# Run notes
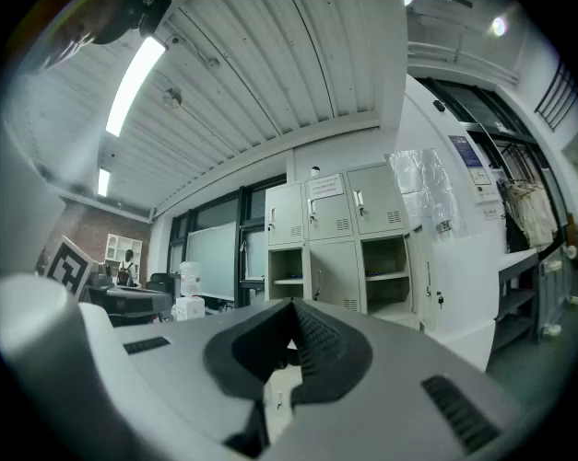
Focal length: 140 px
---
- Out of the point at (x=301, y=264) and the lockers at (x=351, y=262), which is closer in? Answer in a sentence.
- The closer one is the lockers at (x=351, y=262).
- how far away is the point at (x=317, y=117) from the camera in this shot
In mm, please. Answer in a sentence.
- It's about 1443 millimetres away.
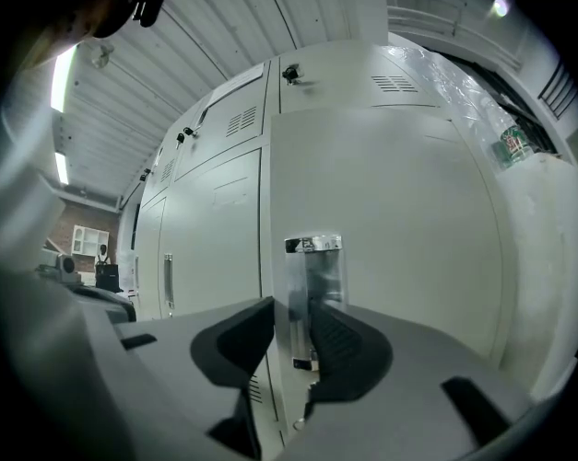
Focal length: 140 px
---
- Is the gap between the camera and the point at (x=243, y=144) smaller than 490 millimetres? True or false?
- true
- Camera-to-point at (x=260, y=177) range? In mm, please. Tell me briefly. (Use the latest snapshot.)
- 177 millimetres or so.
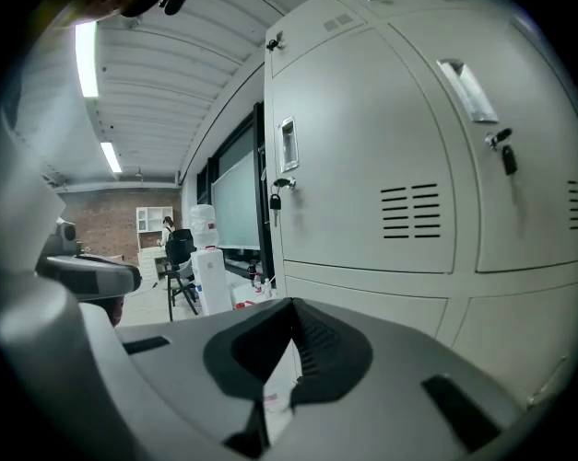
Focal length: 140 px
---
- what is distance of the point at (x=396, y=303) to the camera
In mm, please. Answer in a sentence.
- That's 140 millimetres.
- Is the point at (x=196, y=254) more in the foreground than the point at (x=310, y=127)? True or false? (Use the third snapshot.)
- false
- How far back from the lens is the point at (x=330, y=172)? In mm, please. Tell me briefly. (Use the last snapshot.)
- Maybe 188 millimetres.
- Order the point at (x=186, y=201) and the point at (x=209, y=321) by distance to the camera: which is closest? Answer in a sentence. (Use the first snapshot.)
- The point at (x=209, y=321) is nearer the lens.
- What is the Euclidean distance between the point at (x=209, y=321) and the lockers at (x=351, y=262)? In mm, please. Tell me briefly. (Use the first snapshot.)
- Around 753 millimetres, point to point.
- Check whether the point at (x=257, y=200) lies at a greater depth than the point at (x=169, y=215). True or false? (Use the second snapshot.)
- false
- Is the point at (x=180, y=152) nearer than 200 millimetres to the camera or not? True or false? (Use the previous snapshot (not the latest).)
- false
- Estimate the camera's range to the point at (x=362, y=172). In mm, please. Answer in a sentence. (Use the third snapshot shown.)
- The camera is 158 millimetres from the point at (x=362, y=172).
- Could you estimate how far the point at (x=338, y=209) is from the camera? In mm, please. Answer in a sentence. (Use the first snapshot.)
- Its depth is about 800 millimetres.
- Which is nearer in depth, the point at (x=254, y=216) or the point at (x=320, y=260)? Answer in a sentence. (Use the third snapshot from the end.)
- The nearer one is the point at (x=320, y=260).
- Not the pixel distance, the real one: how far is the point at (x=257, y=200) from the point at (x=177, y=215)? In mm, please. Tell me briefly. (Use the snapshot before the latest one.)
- Just about 206 millimetres.
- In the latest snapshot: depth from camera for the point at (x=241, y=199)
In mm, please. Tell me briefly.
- 1808 millimetres, roughly.
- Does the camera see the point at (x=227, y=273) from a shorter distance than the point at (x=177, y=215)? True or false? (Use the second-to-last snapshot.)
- true
